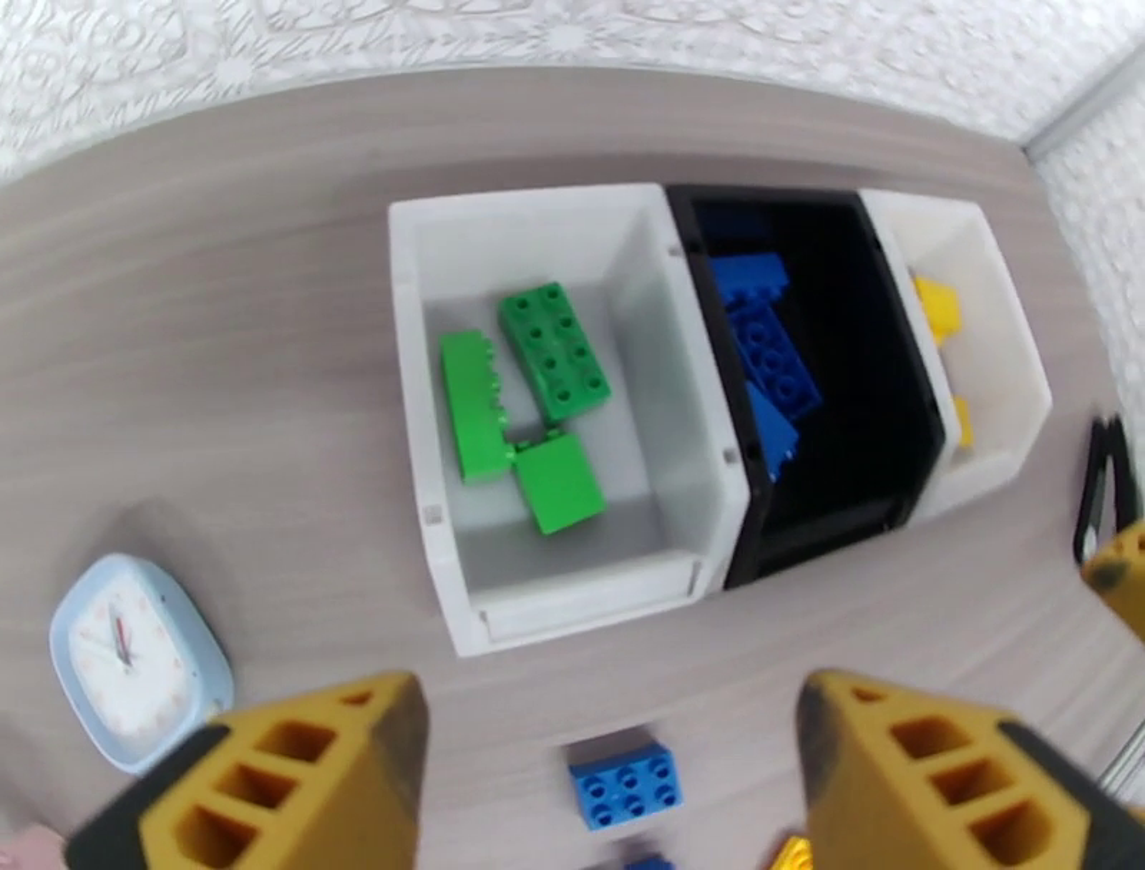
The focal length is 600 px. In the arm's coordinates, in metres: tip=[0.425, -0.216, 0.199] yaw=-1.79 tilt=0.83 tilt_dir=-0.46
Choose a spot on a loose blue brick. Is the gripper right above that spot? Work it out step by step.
Loose blue brick: at (624, 784)
Spot straight below the gripper: (506, 646)
Offset right in the image ≈ 0.056 m
Offset up in the image ≈ -0.071 m
Image right, in the arm's axes = (cos(yaw), sin(yaw)) = (cos(-1.79), sin(-1.79)) = (-0.217, -0.976)
Image up, in the arm's axes = (-sin(yaw), cos(yaw)) = (0.976, -0.217)
Move = offset right · image right + offset up · image up = 0.056 · (-0.217, -0.976) + (-0.071) · (0.976, -0.217) = (-0.081, -0.039) m
New position = tip + move = (0.425, -0.216) + (-0.081, -0.039) = (0.344, -0.255) m
Length of the move = √((-0.081)² + (-0.039)²) = 0.090 m
Lined up (within 0.02 m)? 0.090 ≥ 0.02, so no
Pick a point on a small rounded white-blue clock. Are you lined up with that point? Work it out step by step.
Small rounded white-blue clock: at (135, 657)
Spot straight below the gripper: (506, 646)
Offset right in the image ≈ -0.175 m
Offset up in the image ≈ -0.029 m
Image right, in the arm's axes = (cos(yaw), sin(yaw)) = (cos(-1.79), sin(-1.79)) = (-0.217, -0.976)
Image up, in the arm's axes = (-sin(yaw), cos(yaw)) = (0.976, -0.217)
Move = offset right · image right + offset up · image up = -0.175 · (-0.217, -0.976) + (-0.029) · (0.976, -0.217) = (0.010, 0.177) m
New position = tip + move = (0.425, -0.216) + (0.010, 0.177) = (0.435, -0.039) m
Length of the move = √(0.010² + 0.177²) = 0.177 m
Lined up (within 0.02 m)? 0.177 ≥ 0.02, so no
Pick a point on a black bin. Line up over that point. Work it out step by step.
Black bin: at (724, 357)
Spot straight below the gripper: (506, 646)
Offset right in the image ≈ 0.078 m
Offset up in the image ≈ 0.115 m
Image right, in the arm's axes = (cos(yaw), sin(yaw)) = (cos(-1.79), sin(-1.79)) = (-0.217, -0.976)
Image up, in the arm's axes = (-sin(yaw), cos(yaw)) = (0.976, -0.217)
Move = offset right · image right + offset up · image up = 0.078 · (-0.217, -0.976) + 0.115 · (0.976, -0.217) = (0.095, -0.101) m
New position = tip + move = (0.425, -0.216) + (0.095, -0.101) = (0.520, -0.317) m
Length of the move = √(0.095² + (-0.101)²) = 0.139 m
Lined up to begin with (within 0.02 m)? 0.139 ≥ 0.02, so no
